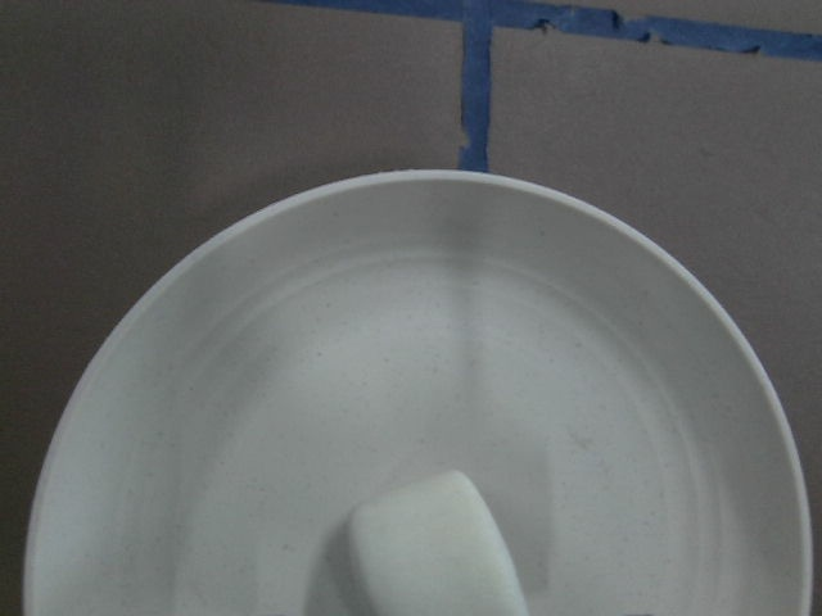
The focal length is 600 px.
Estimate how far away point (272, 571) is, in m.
0.164
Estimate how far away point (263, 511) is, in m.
0.165
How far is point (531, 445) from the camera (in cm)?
17.6
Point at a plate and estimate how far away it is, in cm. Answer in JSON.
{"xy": [387, 330], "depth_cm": 17.4}
